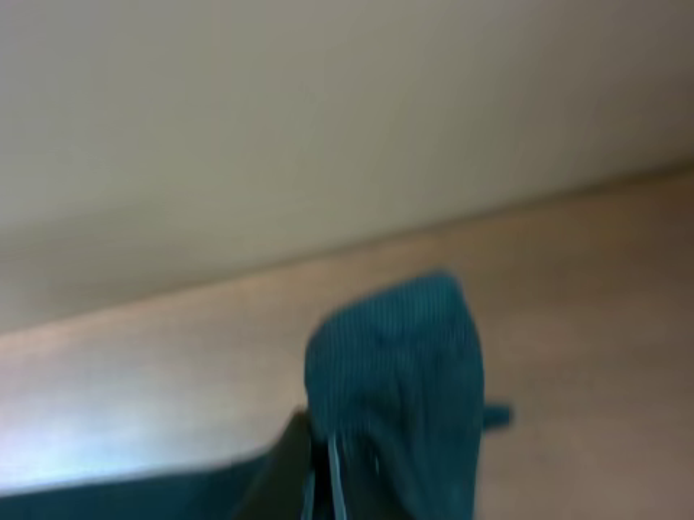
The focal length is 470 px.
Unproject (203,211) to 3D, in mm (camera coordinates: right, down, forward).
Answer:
(-158, -53, 507)

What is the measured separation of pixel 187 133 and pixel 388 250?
0.920 feet

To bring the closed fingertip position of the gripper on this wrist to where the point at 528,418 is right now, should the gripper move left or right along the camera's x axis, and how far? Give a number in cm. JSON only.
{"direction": "right", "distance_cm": 18.1}

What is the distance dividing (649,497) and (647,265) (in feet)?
0.791

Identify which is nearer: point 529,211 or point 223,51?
point 223,51

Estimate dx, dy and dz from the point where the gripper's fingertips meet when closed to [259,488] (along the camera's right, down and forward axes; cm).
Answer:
(-0.6, -0.5, -3.5)

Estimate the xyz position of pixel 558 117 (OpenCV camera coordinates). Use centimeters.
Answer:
(21.7, -14.7, 49.3)

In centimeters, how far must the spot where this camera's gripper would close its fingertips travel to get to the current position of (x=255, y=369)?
45.4

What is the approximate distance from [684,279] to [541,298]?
149 millimetres

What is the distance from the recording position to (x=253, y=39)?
354 millimetres

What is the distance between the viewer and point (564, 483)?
43.2cm

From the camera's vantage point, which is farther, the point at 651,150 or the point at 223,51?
the point at 651,150

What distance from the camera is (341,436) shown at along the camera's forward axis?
0.077m

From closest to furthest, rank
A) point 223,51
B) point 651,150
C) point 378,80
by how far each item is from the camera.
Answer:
point 223,51 → point 378,80 → point 651,150

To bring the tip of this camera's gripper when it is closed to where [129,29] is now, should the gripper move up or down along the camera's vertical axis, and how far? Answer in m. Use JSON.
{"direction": "up", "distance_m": 0.201}

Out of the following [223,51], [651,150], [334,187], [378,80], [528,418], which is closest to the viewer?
[223,51]

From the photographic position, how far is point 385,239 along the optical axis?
59.7cm

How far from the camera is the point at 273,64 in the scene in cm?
37.3

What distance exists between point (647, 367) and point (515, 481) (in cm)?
17.6

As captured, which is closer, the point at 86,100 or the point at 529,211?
the point at 86,100

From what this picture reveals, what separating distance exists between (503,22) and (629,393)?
1.187ft

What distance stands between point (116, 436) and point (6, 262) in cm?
23.5

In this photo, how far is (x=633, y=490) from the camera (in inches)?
16.65

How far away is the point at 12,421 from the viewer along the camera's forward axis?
53.3 cm

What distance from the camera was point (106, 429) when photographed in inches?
20.19

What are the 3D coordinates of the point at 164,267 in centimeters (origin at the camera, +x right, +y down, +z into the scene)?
(-23.0, 1.0, 57.8)

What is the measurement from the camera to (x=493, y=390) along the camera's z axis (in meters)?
0.482
